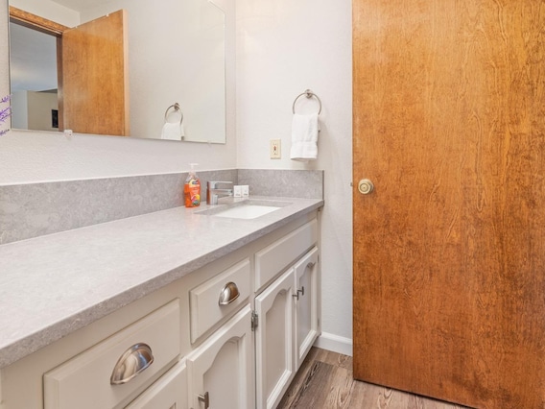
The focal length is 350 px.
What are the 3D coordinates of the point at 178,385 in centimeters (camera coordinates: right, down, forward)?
(-20, 39, 74)

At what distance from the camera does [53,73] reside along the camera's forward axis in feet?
3.29

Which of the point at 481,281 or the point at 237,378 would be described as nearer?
the point at 237,378

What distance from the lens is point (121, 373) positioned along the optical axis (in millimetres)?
591

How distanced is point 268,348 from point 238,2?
1.81 m

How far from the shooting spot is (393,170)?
1479 millimetres

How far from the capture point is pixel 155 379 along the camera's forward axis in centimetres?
68

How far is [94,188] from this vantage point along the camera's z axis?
112 cm

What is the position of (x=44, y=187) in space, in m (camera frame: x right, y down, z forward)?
(-0.65, -0.05, 0.97)

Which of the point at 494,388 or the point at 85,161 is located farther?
the point at 494,388

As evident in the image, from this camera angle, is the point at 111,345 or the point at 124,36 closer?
the point at 111,345

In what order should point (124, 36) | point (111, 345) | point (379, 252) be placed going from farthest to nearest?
point (379, 252) > point (124, 36) > point (111, 345)

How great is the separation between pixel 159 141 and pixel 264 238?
0.66m

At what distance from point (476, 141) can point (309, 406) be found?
4.10 ft

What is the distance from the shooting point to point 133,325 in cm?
62

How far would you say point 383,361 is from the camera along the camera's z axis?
1.57 metres

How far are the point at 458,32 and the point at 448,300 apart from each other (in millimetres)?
1060

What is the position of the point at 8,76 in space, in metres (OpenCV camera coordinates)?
(-0.71, -0.34, 0.91)

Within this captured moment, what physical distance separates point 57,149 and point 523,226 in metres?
1.64

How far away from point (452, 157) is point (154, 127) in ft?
3.96

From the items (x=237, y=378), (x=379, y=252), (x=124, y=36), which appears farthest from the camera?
(x=379, y=252)

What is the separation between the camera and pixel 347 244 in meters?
1.79

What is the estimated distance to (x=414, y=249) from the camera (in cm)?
148
